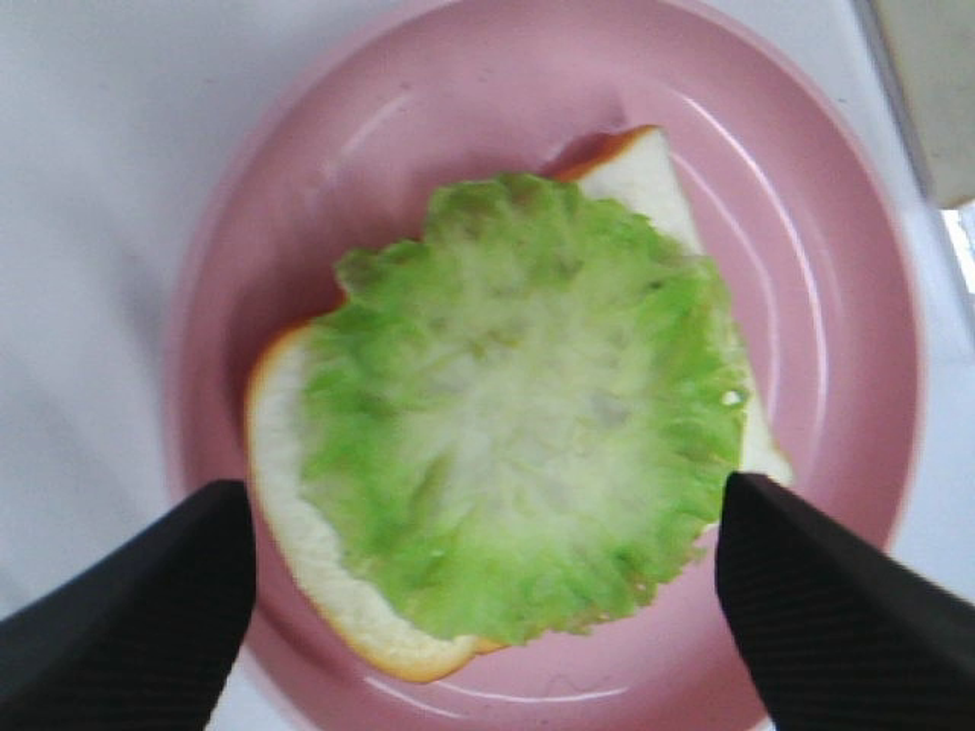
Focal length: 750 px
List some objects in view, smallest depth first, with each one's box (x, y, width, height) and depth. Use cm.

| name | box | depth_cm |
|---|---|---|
| green lettuce leaf | [303, 174, 443, 470] | 18.1 |
| white bread slice | [245, 126, 546, 556] | 18.8 |
| pink plate | [168, 0, 751, 731] | 22.2 |

